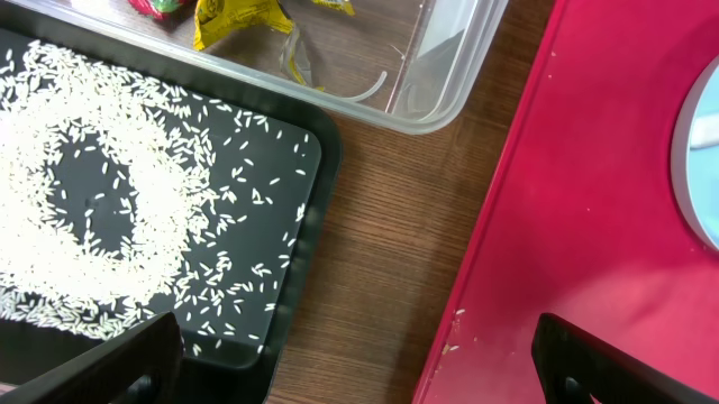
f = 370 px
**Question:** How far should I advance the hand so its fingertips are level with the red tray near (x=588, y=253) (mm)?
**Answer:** 149 mm

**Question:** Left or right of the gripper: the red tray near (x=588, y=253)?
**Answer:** Right

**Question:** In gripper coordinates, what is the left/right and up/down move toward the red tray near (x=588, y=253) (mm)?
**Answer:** 165 mm to the right, 75 mm down

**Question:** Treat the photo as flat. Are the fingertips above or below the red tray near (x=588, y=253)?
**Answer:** Below

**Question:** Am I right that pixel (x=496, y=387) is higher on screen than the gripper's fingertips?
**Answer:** No

